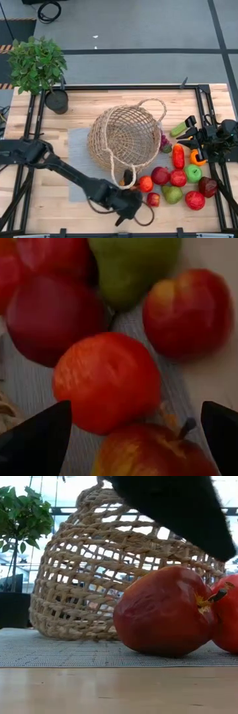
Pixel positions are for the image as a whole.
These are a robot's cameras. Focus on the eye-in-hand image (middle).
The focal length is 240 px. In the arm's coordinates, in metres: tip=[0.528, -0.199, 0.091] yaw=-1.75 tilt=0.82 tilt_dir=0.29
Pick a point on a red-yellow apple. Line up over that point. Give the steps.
Red-yellow apple: at (154, 465)
Going straight down, the gripper lands at: (182, 432)
Offset right in the picture ~ -0.002 m
Offset up in the picture ~ -0.023 m
Picture right, in the arm's axes = (cos(yaw), sin(yaw)) = (cos(-1.75), sin(-1.75)) = (-0.178, -0.984)
Picture up, in the arm's axes = (-sin(yaw), cos(yaw)) = (0.984, -0.178)
Move = offset right * picture right + offset up * picture up = -0.002 * (-0.178, -0.984) + (-0.023) * (0.984, -0.178) = (-0.022, 0.006) m
Target = tip + move = (0.528, -0.199) + (-0.022, 0.006) = (0.506, -0.193) m
Distance to move = sqrt((-0.022)**2 + 0.006**2) = 0.023 m
Lined up already (within 0.02 m)? 0.023 >= 0.02, so no
